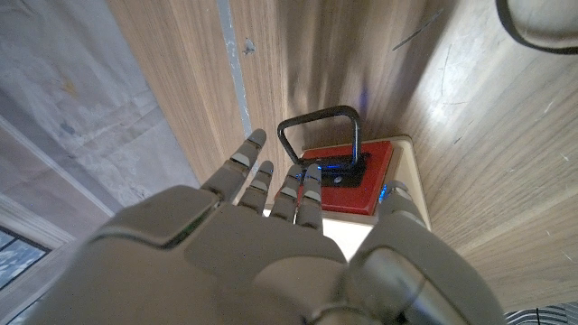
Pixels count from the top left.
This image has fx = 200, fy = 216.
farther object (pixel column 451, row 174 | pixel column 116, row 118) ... pixel column 116, row 118
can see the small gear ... no
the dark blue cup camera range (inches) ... no dark blue cup visible
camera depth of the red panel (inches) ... 7.2
